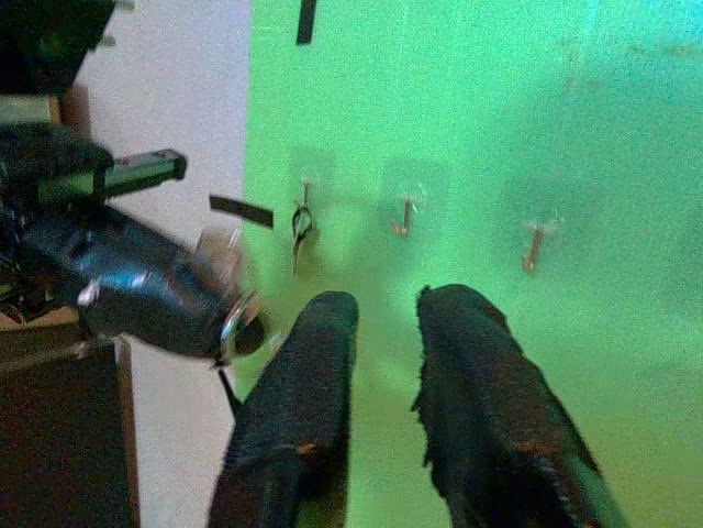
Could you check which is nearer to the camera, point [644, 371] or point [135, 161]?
point [135, 161]
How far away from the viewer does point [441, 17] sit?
9.8 in
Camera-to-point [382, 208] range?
11.8 in
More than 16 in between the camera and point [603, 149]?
no
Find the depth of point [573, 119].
8.3 in
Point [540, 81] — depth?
8.6 in
